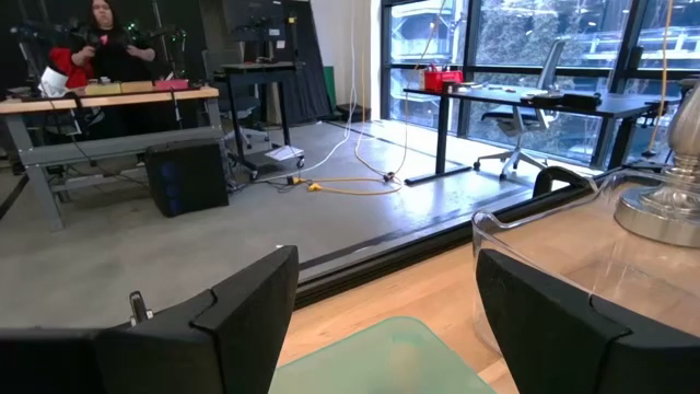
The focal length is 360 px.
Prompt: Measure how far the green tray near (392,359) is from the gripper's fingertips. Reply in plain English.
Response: About 13.8 centimeters straight-line.

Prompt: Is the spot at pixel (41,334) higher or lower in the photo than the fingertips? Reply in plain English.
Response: In the photo, the spot at pixel (41,334) appears lower than the fingertips.

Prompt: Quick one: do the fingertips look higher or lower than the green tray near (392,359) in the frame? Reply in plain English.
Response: In the frame, the fingertips appear higher than the green tray near (392,359).

